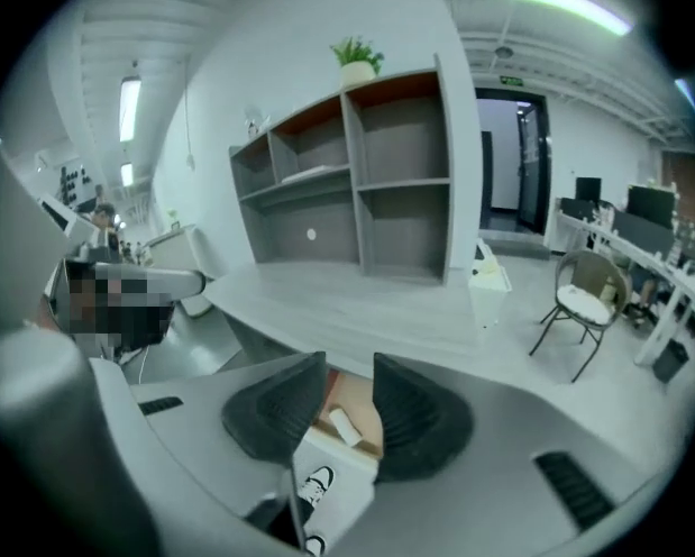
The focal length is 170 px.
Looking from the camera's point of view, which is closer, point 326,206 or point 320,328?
point 320,328

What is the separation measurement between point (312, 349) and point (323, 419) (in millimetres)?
192

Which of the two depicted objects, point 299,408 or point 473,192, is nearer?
point 299,408

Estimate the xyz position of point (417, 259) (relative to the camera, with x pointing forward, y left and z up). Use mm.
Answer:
(560, -241, 63)

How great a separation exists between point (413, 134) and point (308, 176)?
0.35m

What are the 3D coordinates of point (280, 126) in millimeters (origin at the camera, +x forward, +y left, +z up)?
(438, 232, 521)

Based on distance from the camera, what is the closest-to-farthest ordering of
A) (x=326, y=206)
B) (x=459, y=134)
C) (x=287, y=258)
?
1. (x=459, y=134)
2. (x=326, y=206)
3. (x=287, y=258)

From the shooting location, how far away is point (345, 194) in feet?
1.89

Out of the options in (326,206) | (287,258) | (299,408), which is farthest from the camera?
(287,258)

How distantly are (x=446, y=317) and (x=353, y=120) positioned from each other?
1.837 ft

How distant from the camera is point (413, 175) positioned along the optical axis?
0.45 metres

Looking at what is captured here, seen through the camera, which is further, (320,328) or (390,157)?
(390,157)

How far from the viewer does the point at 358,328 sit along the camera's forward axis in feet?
1.14

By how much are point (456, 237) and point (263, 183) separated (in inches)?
33.90

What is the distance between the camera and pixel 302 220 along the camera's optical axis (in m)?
0.72

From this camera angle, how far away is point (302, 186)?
2.055 feet

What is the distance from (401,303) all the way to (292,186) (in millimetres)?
584

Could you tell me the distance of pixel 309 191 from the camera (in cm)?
62.6

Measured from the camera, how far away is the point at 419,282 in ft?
1.55

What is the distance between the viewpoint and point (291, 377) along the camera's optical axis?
0.248 feet

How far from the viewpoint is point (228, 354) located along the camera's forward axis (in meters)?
0.87

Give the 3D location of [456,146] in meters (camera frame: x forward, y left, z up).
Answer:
(0.350, -0.305, 0.366)

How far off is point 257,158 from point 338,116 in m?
0.46
